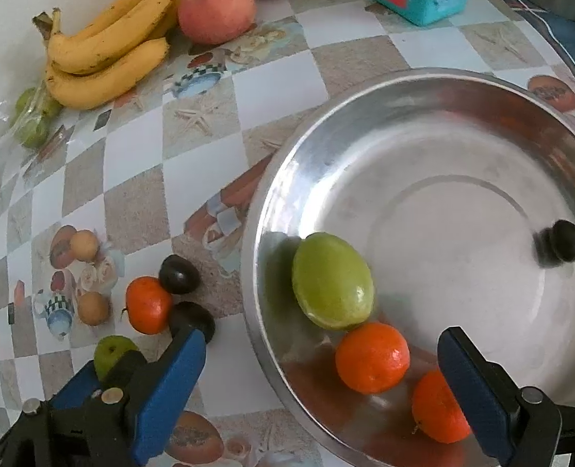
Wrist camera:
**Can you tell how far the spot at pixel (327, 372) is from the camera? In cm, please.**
15.3 centimetres

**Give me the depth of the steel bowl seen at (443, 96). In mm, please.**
164 millimetres

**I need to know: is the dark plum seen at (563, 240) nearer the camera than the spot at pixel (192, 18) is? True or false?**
True

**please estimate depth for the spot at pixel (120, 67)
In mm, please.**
242 millimetres

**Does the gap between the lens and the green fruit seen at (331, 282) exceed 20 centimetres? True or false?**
False

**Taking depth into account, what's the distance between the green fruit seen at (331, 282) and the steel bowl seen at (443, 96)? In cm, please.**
13.3 centimetres

